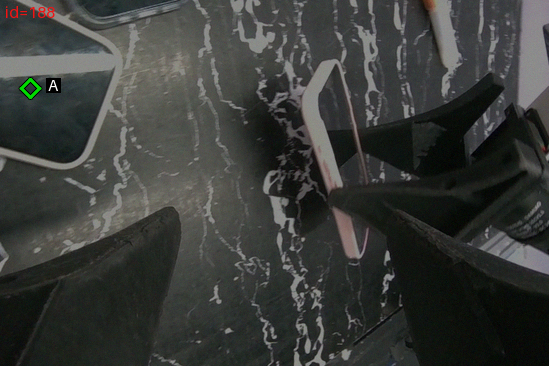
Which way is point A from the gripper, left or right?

left

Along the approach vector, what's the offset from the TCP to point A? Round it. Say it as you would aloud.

six centimetres

